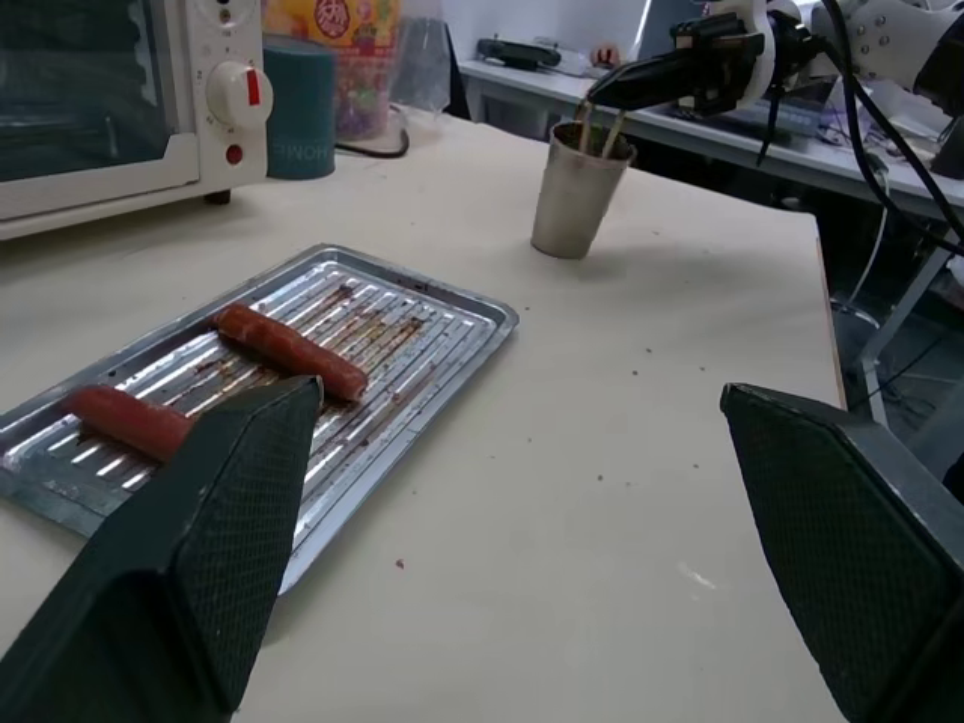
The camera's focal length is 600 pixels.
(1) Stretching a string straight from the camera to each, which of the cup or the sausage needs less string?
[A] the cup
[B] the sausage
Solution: B
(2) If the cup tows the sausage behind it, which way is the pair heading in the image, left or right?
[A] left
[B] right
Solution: B
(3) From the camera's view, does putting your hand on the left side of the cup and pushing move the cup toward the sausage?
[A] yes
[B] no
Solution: B
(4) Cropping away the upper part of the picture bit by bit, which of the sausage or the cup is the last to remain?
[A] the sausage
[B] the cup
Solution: A
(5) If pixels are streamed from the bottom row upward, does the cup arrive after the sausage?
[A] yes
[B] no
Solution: A
